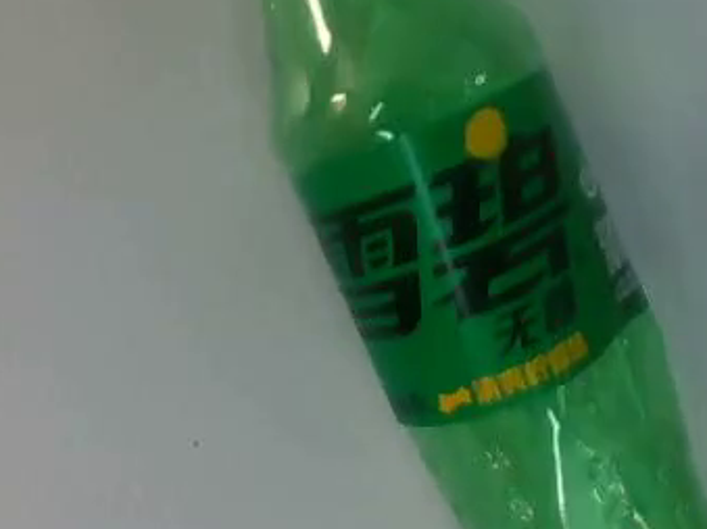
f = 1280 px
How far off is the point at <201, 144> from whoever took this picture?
12.0 in
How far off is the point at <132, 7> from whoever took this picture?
11.9 in
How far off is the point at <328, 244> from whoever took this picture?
10.6 in
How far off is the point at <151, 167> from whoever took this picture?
12.0 in
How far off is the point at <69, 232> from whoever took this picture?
12.0 in
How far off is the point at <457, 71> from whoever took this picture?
10.0 in
